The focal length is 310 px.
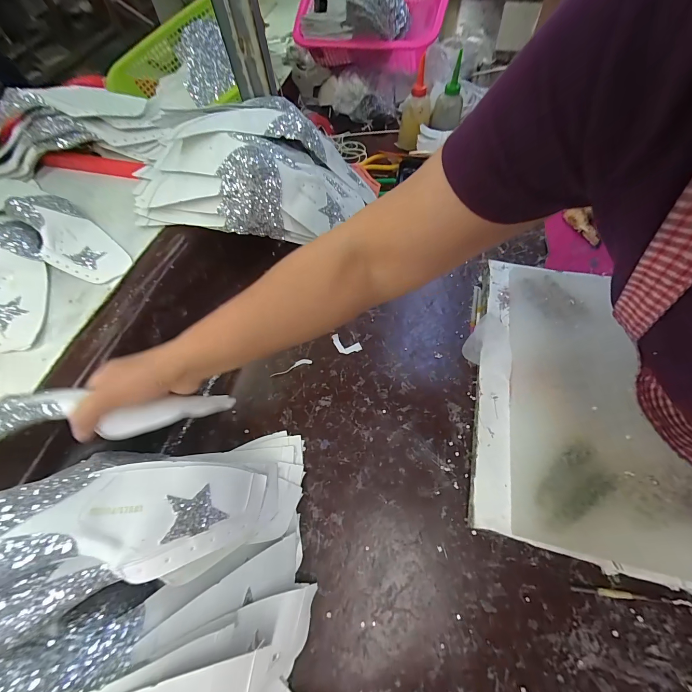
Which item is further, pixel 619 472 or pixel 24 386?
pixel 24 386

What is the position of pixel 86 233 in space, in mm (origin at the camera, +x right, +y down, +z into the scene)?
(-429, -186, 506)

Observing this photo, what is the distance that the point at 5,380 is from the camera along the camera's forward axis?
1.278 feet

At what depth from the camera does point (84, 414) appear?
0.276 meters

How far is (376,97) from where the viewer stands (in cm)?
72.6

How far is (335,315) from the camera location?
1.022 ft

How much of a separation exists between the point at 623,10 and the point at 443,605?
46.0cm

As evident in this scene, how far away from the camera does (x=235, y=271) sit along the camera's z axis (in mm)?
561

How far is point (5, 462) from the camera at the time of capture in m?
0.335

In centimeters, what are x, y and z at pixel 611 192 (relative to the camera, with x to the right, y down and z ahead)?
(15.9, -9.2, 18.3)

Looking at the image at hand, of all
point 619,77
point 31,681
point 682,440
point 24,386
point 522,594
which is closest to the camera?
point 619,77

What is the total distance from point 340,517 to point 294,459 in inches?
3.43

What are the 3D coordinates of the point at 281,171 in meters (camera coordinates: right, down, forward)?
(-0.096, -0.261, 0.457)

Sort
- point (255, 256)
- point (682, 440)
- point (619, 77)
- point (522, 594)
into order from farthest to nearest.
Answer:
point (255, 256) → point (522, 594) → point (682, 440) → point (619, 77)

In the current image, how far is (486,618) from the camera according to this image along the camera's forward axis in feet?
1.033

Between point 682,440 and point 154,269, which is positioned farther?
point 154,269

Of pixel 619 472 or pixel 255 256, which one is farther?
pixel 255 256

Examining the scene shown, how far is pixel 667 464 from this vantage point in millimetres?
332

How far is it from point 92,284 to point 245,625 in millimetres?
490

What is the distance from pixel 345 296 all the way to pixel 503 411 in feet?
0.832

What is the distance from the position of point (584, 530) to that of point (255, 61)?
81.7cm

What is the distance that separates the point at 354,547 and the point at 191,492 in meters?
0.191

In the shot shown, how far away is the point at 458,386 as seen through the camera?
0.436m
